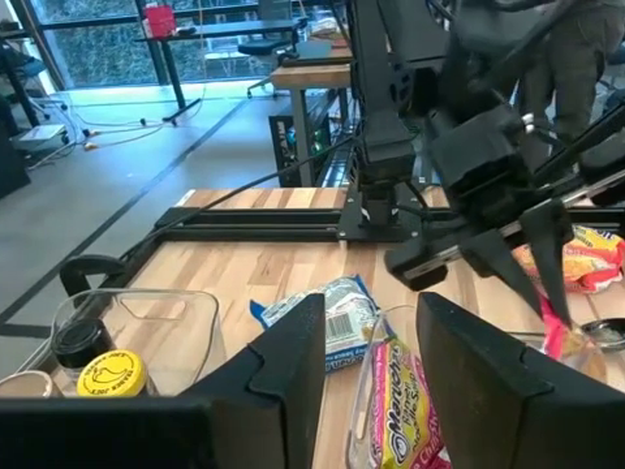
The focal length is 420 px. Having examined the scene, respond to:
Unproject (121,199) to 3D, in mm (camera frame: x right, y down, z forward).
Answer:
(-1301, -235, 2965)

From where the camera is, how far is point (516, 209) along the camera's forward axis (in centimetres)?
28.1

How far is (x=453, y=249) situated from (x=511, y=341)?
0.802 feet

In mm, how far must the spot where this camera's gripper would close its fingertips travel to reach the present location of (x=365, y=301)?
360

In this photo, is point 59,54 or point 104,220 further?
point 59,54

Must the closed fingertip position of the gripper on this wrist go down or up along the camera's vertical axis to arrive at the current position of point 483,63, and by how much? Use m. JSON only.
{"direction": "up", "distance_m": 0.137}

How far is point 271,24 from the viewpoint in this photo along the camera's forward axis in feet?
13.73

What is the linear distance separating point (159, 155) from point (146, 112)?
138.6 centimetres

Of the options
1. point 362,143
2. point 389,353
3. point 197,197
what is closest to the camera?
point 389,353

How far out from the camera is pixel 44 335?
6.158 ft

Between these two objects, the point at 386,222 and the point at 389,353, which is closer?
the point at 389,353

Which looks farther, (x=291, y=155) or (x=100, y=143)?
(x=100, y=143)

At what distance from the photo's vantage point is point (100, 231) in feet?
8.56

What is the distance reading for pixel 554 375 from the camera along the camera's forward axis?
2.43 inches

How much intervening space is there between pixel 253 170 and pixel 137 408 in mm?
3150

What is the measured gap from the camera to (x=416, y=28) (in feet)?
1.32

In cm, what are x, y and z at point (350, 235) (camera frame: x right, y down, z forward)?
(5.9, 0.1, 63.7)

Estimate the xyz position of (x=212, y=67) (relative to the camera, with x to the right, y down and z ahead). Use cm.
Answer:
(-111.4, -188.4, 483.1)

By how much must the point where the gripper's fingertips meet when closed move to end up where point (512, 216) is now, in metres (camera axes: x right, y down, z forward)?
(0.122, -0.032, 0.176)

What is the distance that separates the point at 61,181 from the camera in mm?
3375

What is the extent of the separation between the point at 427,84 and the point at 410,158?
21.6 centimetres

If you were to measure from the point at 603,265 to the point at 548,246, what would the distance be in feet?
1.02

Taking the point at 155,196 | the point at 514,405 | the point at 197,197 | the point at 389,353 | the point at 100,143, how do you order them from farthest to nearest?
the point at 100,143 > the point at 155,196 > the point at 197,197 > the point at 389,353 > the point at 514,405

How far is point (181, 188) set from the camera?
3011mm

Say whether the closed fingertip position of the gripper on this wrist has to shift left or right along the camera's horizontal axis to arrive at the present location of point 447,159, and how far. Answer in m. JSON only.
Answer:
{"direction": "right", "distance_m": 0.069}

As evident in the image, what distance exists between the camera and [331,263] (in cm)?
61.5

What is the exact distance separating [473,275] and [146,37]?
176.97 inches
